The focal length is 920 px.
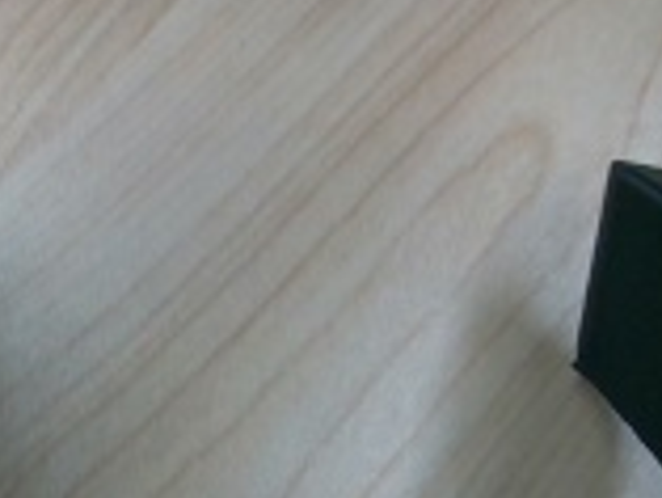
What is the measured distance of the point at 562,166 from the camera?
12.0cm

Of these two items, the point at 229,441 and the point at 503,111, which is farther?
the point at 503,111

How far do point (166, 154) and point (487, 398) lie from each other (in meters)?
0.047

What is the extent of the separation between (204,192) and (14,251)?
0.024 meters

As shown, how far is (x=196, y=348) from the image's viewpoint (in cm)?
10.4

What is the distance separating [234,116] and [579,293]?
4.6 centimetres

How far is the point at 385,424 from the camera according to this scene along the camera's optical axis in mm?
104

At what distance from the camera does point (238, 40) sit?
120 mm

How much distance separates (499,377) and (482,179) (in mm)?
25

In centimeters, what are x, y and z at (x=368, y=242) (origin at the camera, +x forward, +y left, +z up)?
(11.2, -0.4, 0.1)

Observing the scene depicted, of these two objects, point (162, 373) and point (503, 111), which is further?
point (503, 111)

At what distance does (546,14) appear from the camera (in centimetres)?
12.9

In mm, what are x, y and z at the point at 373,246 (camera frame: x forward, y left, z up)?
(112, -4, 0)

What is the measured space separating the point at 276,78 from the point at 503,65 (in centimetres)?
3.0

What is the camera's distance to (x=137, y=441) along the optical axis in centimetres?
9.9

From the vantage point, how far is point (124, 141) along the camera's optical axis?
0.112 m

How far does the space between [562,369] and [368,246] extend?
0.083ft

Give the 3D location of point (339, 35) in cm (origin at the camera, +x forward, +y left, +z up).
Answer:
(12.3, -0.1, 2.8)

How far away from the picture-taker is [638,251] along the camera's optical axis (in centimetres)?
8.6

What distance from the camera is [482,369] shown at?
10.8 cm
